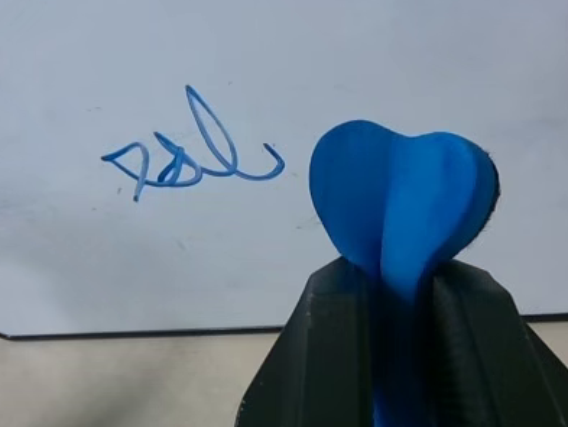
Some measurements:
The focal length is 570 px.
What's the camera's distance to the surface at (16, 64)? 184 millimetres
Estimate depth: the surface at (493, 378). 62 millimetres
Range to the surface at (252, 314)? 252 millimetres
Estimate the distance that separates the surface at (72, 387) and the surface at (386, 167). 234 millimetres
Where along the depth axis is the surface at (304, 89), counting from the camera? 166 millimetres
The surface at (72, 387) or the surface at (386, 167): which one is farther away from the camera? the surface at (72, 387)
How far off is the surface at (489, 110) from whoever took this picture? 156 millimetres
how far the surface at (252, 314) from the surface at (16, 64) 134 millimetres
